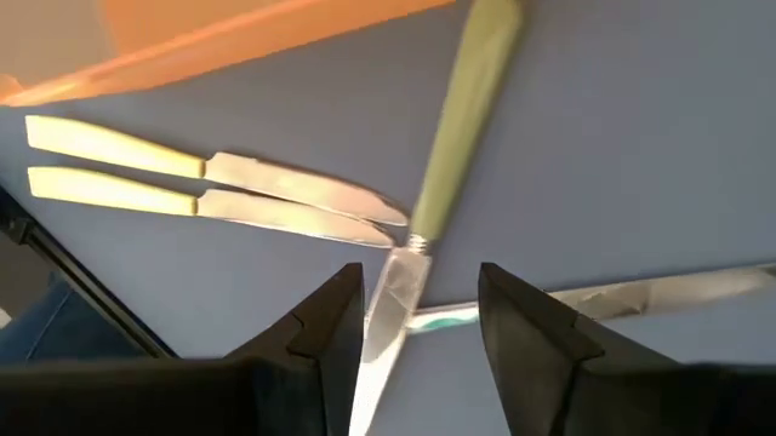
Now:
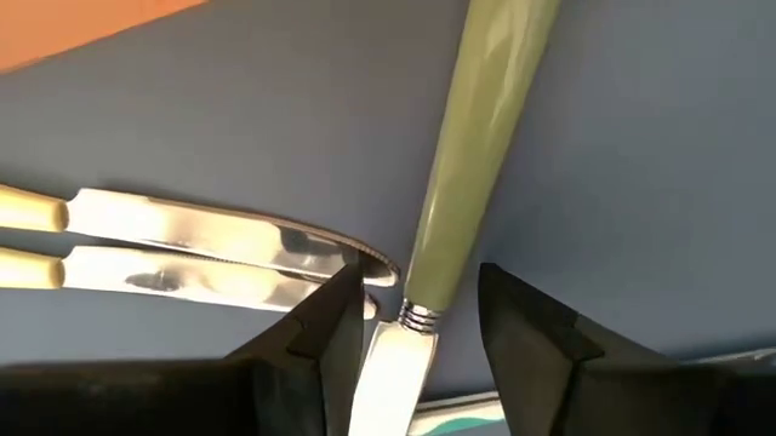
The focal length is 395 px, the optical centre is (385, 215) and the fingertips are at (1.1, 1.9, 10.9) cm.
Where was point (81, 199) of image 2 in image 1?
[216, 159]
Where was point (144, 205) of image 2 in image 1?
[255, 164]
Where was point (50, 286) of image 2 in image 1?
[190, 214]
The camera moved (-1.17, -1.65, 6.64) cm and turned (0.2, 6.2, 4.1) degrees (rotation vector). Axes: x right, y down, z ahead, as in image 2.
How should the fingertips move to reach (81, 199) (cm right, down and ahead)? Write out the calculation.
Match in image 1: (216, 159)
Lens distortion: small
Corrected for the turn = (216, 159) rotated by (-0.2, -6.2, -4.1) degrees = (159, 172)
Shift in x = 159 - 81 = 78 px
Pixels from centre = 159 - 385 = -226 px
Depth = (focal length * move right - pixels from centre * move ahead) / shift = (395 * (-1.17) - (-226) * 6.64) / 78 = (-462.15 - (-1500.64)) / 78 = 1038.49 / 78 = 13.3 cm
Right of the camera ≈ -10.4 cm
Down from the camera ≈ -0.5 cm
From the fingertips = (right, down, depth) - fingertips = (-10.4, -0.5, 13.3) - (1.1, 1.9, 10.9) = (-11.5, -2.4, 2.4) cm
If I closed now, would that point be between the fingertips? no
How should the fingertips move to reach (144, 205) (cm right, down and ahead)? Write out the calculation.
Match in image 1: (255, 164)
Lens distortion: small
Corrected for the turn = (255, 164) rotated by (-0.2, -6.2, -4.1) degrees = (202, 175)
Shift in x = 202 - 144 = 58 px
Pixels from centre = 202 - 385 = -183 px
Depth = (focal length * move right - pixels from centre * move ahead) / shift = (395 * (-1.17) - (-183) * 6.64) / 58 = (-462.15 - (-1215.12)) / 58 = 752.97 / 58 = 13.0 cm
Right of the camera = (x - centre x) * depth / focal length = (144 - 385) * 13.0 / 395 = -7.9 cm
Down from the camera = (y - centre y) * depth / focal length = (205 - 215) * 13.0 / 395 = -0.3 cm
From the fingertips = (right, down, depth) - fingertips = (-7.9, -0.3, 13.0) - (1.1, 1.9, 10.9) = (-9.0, -2.2, 2.1) cm
If I closed now, would that point be between the fingertips? no
